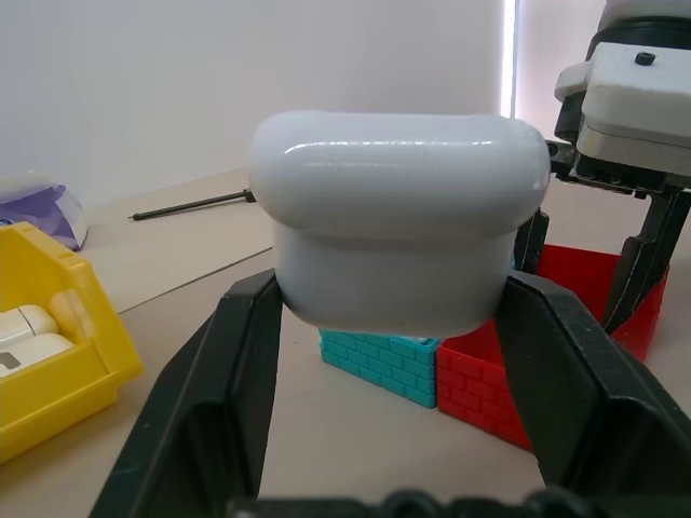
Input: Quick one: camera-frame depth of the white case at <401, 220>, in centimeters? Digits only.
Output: 7
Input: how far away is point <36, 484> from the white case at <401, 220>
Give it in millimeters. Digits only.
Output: 199
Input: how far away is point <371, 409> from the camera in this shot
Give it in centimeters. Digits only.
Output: 20
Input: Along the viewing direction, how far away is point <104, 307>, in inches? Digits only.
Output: 8
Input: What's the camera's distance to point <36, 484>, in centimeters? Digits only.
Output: 18
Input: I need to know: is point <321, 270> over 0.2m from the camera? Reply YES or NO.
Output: NO.
